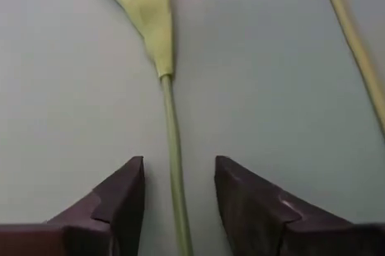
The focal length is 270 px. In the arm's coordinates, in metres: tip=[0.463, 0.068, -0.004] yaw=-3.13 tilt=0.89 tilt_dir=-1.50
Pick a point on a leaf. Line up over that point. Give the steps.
Leaf: at (154, 15)
Going straight down, the gripper lands at: (179, 170)
Gap right in the picture ≈ -0.009 m
Gap up in the picture ≈ 0.072 m
Picture right, in the arm's axes = (cos(yaw), sin(yaw)) = (cos(-3.13), sin(-3.13)) = (-1.000, -0.012)
Picture up, in the arm's axes = (-sin(yaw), cos(yaw)) = (0.012, -1.000)
Move = gap right × picture right + gap up × picture up = -0.009 × (-1.000, -0.012) + 0.072 × (0.012, -1.000) = (0.010, -0.072) m
New position = tip + move = (0.463, 0.068) + (0.010, -0.072) = (0.473, -0.004) m
Distance to move = √(0.010² + (-0.072)²) = 0.073 m
Lined up before moving (within 0.02 m)? 0.073 ≥ 0.02, so no
